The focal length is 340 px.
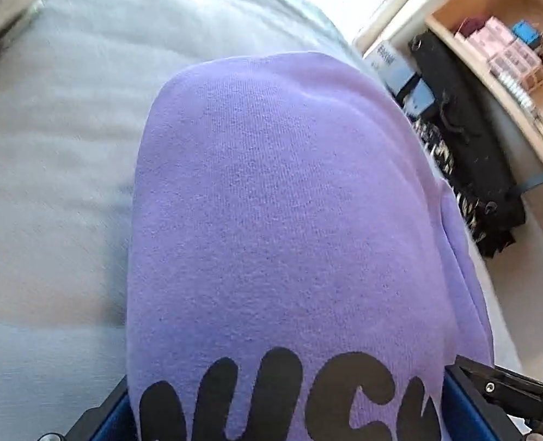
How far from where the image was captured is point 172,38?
15.79 inches

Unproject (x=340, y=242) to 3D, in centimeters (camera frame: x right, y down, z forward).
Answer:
(1.9, 0.6, 9.4)

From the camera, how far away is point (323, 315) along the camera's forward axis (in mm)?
82

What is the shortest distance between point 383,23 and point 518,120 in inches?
24.91

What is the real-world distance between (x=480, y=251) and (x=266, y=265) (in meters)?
1.130

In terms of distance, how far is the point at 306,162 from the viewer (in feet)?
0.349

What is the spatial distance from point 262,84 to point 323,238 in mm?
70

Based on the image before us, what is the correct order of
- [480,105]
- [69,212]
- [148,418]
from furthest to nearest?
[480,105] > [69,212] > [148,418]

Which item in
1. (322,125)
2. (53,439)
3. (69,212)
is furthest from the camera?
(69,212)

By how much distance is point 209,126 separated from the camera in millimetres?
118

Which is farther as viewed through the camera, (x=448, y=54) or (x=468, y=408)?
(x=448, y=54)

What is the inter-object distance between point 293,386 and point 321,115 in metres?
0.093

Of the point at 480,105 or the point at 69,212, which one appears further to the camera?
the point at 480,105

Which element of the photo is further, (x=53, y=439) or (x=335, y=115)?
(x=335, y=115)

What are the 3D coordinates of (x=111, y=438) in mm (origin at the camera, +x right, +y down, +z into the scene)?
(-47, 59, 72)

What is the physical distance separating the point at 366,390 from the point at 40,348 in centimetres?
17.4

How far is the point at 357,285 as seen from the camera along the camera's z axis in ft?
0.290

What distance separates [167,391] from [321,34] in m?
0.888

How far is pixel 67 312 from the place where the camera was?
0.168 m

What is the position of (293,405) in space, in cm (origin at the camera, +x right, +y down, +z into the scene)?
(0.5, 4.3, 7.0)

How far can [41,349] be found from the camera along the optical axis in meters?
0.147

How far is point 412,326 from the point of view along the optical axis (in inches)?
3.47

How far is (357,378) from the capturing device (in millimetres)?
75
